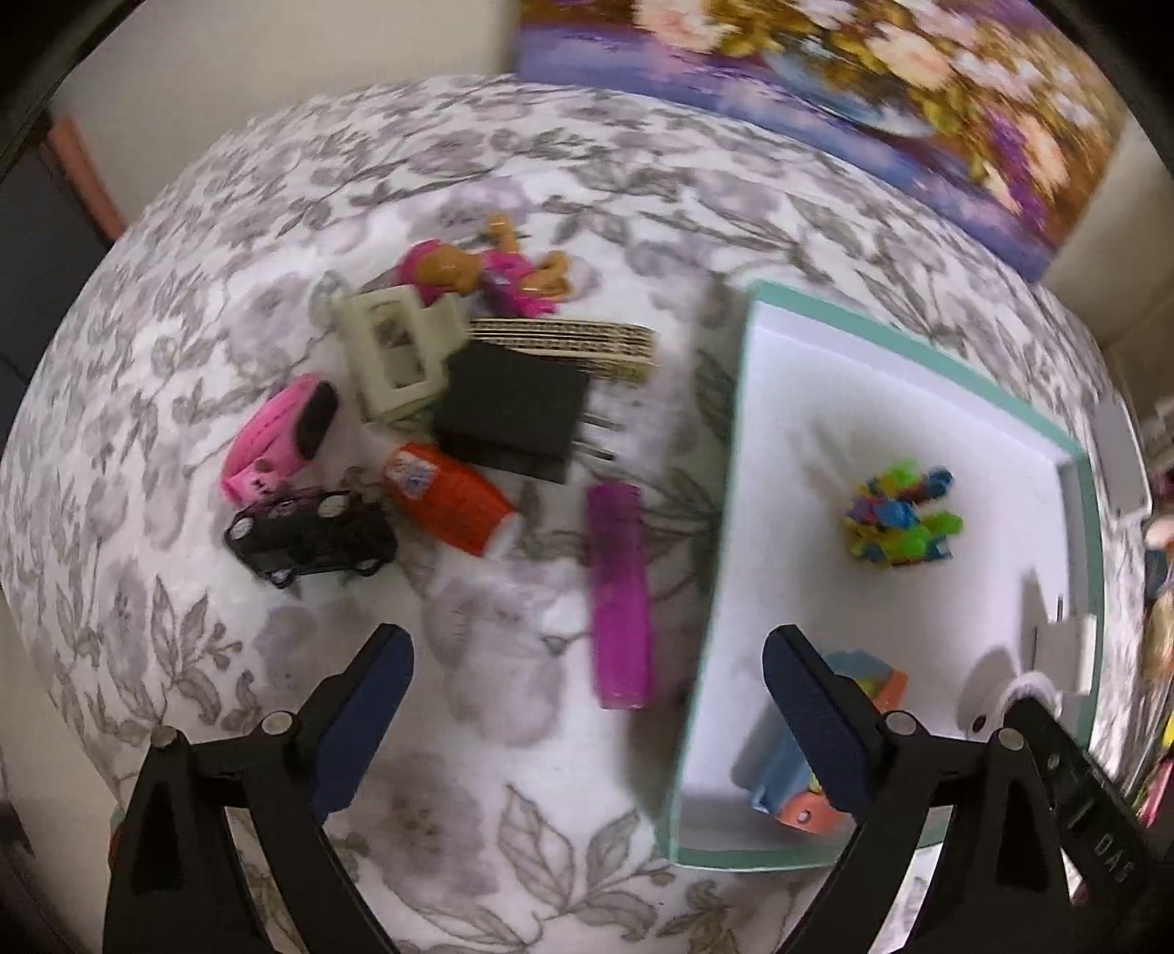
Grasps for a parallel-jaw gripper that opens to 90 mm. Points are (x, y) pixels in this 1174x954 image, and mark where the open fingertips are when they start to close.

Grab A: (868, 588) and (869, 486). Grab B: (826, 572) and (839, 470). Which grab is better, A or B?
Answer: A

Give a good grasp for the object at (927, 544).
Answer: [[873, 593], [891, 496]]

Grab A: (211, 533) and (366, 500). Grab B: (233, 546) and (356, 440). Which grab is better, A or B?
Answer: B

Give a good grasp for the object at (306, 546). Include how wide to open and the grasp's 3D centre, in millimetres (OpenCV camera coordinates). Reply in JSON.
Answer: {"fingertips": [[227, 553], [368, 456]], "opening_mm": 83, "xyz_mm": [-122, 1, 158]}

